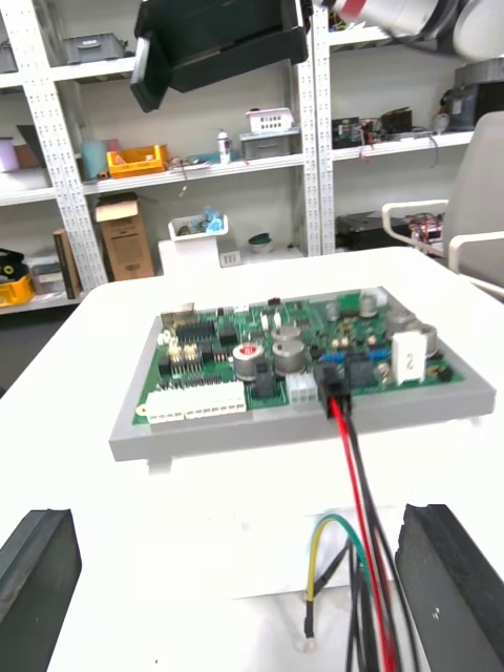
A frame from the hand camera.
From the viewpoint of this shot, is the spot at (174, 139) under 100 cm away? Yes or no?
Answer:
no
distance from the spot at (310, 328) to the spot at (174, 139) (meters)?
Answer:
2.63 m
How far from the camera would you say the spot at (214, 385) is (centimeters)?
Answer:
22 cm
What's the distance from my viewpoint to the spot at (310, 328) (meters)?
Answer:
0.29 m
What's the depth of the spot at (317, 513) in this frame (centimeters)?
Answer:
25 cm
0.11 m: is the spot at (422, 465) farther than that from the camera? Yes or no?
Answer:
yes
